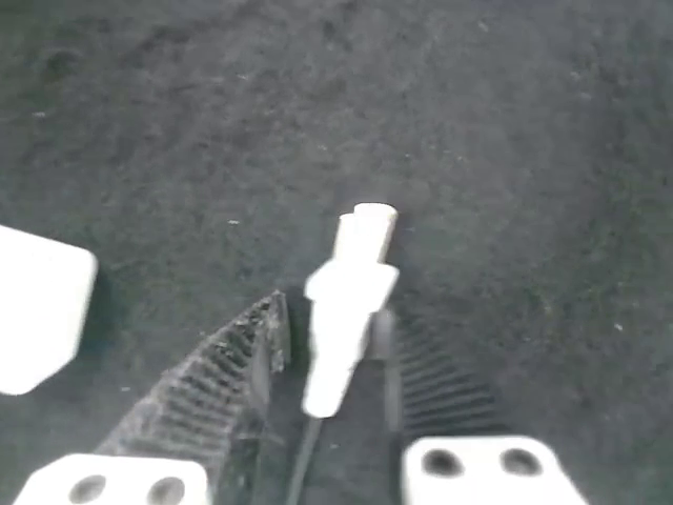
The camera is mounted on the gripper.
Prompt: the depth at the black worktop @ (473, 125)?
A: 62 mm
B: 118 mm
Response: B: 118 mm

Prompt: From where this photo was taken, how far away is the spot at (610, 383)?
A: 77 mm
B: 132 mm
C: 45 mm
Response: B: 132 mm

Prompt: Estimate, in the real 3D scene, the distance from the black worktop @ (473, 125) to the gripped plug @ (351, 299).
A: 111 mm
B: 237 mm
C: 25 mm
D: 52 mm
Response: D: 52 mm

